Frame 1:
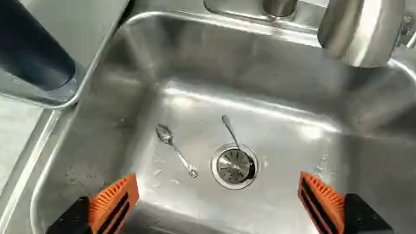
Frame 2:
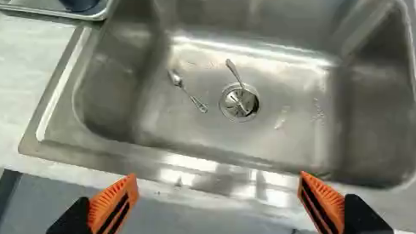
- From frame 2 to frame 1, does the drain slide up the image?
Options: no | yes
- no
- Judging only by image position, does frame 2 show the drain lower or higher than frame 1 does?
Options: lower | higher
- higher
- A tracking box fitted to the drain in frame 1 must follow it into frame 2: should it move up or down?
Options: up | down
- up
